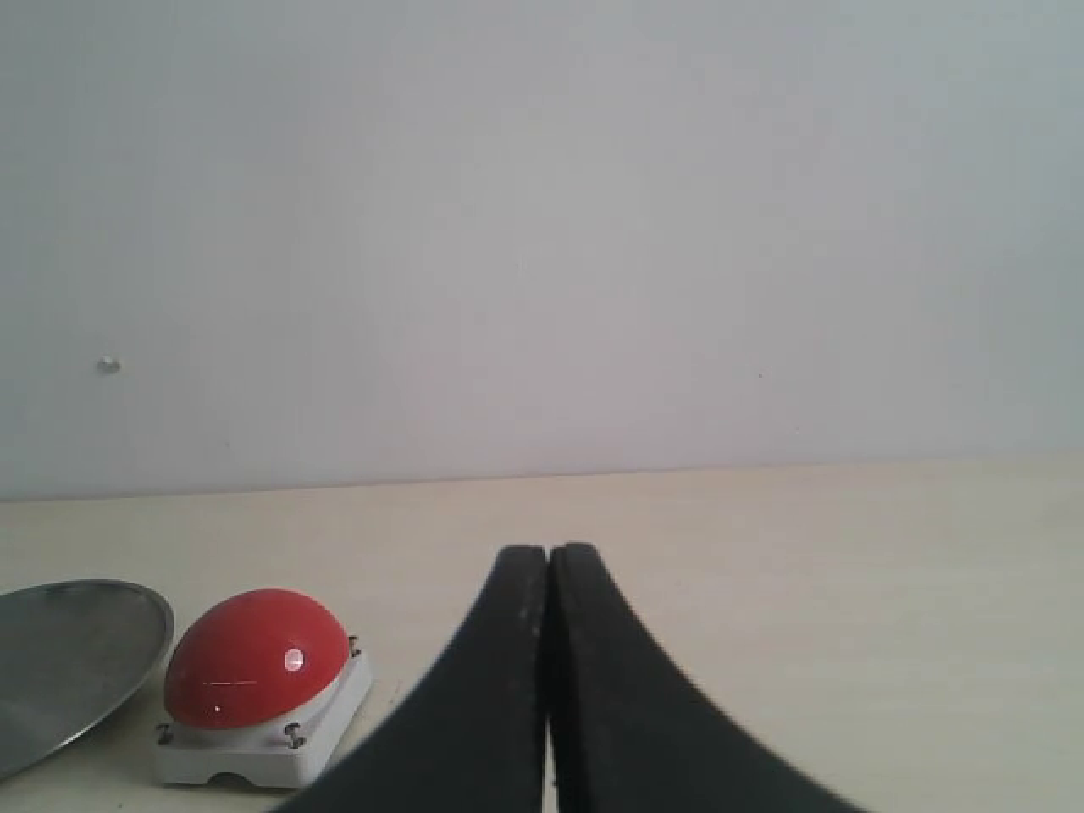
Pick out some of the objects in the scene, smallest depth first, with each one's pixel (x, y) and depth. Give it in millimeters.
- red dome push button: [265, 685]; 396 mm
- gray metal bowl: [71, 654]; 519 mm

